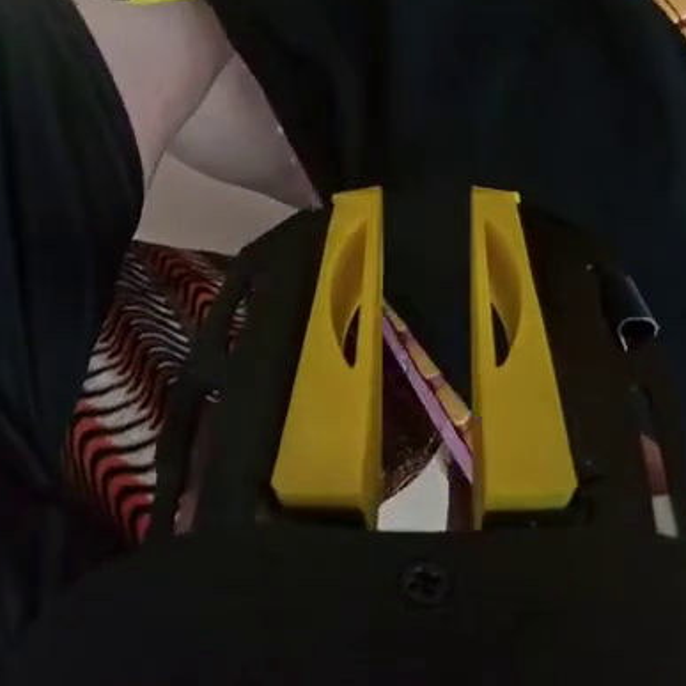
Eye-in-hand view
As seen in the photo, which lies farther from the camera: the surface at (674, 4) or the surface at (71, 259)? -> The surface at (71, 259).
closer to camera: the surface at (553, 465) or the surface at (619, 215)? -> The surface at (553, 465).
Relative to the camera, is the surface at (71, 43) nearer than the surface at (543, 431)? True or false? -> False.
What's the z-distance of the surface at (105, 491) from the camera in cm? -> 32.4 cm.
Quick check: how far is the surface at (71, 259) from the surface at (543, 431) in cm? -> 28.1 cm.
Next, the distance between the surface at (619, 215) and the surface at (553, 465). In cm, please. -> 16.5 cm.
